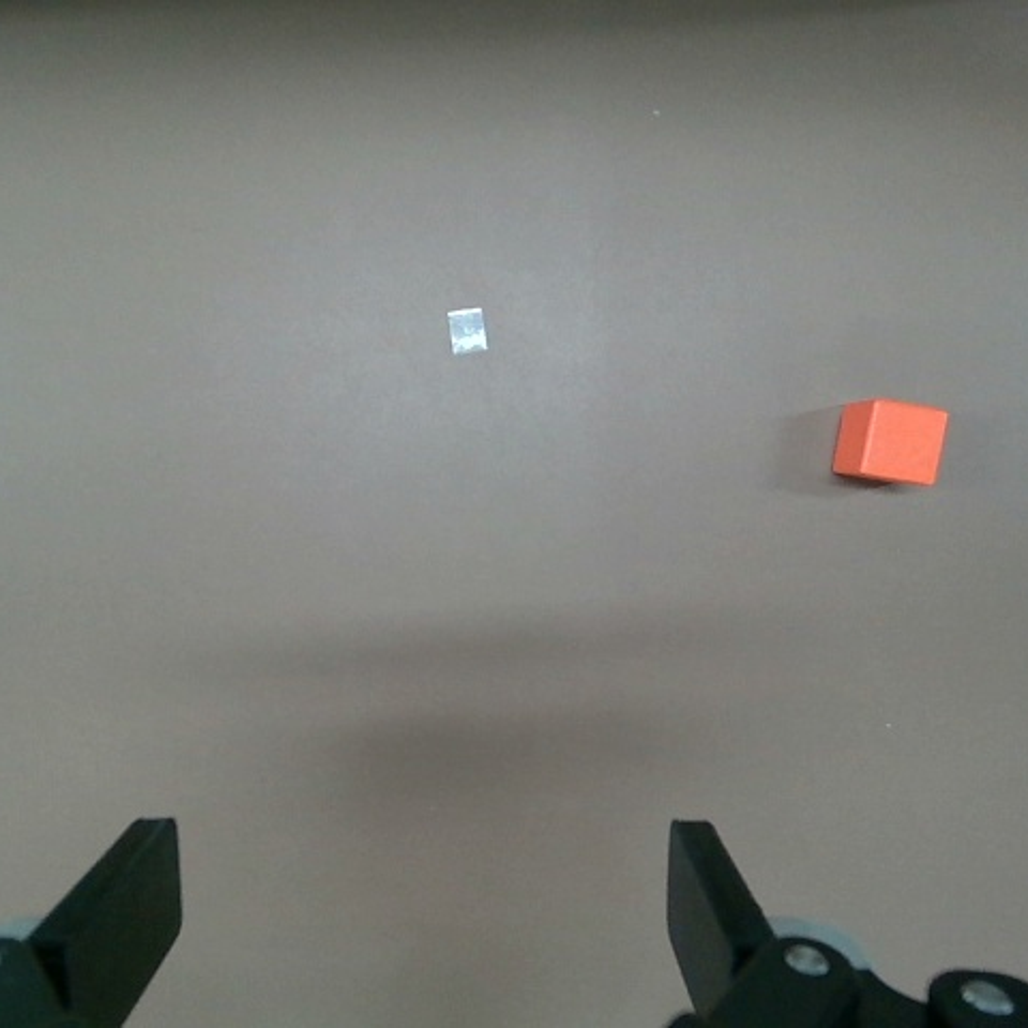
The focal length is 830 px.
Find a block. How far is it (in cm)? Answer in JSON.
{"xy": [889, 440], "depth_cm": 53.7}
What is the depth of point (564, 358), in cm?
57.8
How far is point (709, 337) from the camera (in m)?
0.575
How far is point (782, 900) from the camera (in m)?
0.609
